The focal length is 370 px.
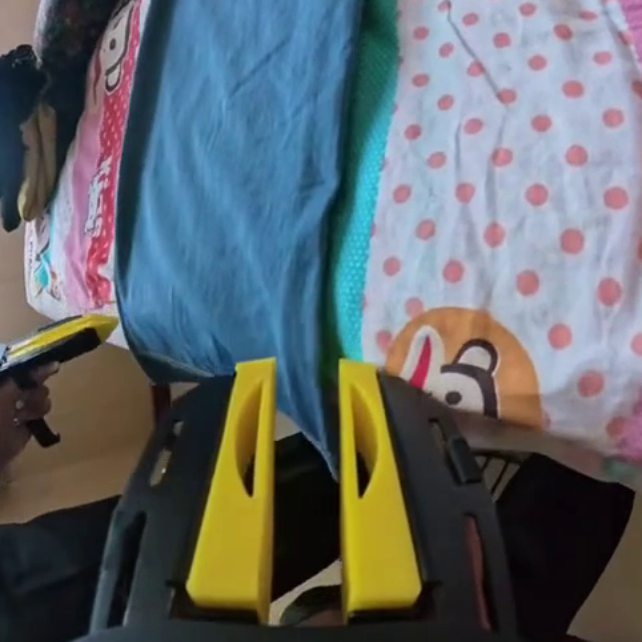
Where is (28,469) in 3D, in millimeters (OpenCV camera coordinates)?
(-1168, 552, 1118)

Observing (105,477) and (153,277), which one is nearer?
(153,277)

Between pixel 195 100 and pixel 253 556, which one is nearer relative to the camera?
pixel 253 556

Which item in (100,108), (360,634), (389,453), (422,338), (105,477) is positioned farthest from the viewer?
(105,477)

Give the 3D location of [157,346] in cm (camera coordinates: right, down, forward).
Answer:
(-14.1, 2.0, 30.2)

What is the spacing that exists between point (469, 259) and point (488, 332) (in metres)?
0.028

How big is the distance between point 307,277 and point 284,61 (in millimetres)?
139

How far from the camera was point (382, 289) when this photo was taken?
0.517ft

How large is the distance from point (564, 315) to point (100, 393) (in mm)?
1697

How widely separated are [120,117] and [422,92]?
0.396 metres

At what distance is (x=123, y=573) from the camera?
0.176 feet

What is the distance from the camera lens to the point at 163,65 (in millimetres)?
292

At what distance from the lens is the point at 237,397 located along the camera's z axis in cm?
9.8

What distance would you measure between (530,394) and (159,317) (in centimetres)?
26.3

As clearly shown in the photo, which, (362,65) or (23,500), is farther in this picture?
(23,500)

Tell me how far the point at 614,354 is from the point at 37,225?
94.3cm

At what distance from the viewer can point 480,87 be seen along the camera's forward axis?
139 mm

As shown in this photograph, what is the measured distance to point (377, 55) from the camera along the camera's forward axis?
17.1 centimetres

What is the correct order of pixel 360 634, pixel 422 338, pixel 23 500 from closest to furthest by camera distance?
1. pixel 360 634
2. pixel 422 338
3. pixel 23 500

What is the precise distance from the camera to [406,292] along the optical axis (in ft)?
0.492

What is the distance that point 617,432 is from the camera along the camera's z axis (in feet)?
0.321

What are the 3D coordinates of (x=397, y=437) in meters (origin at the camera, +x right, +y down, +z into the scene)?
(0.019, 0.028, 0.088)

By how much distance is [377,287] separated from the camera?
0.160 m
